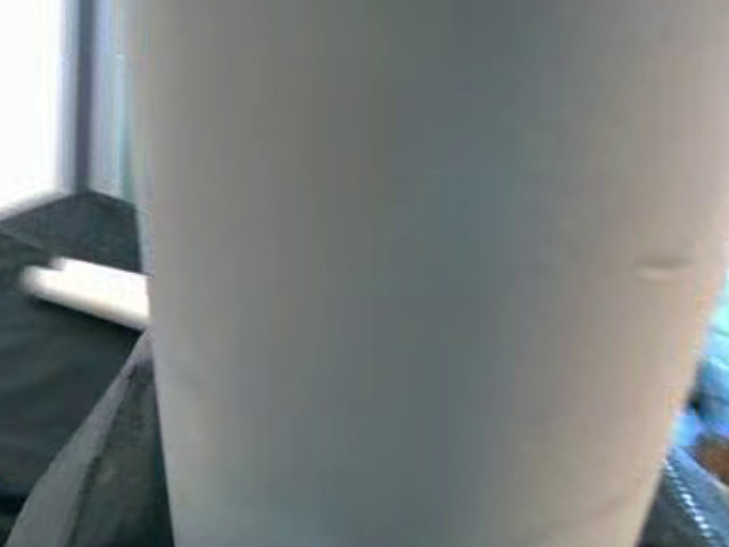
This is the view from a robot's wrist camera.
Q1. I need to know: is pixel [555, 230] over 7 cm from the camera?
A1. No.

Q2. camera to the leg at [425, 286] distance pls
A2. Approx. 4.8 cm.

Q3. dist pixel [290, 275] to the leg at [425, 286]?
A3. Approx. 0.9 cm.

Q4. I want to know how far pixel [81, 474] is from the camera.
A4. Approx. 6.1 cm.

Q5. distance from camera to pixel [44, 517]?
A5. Approx. 6.0 cm.

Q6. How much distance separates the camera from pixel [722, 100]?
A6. Approx. 4.6 cm.

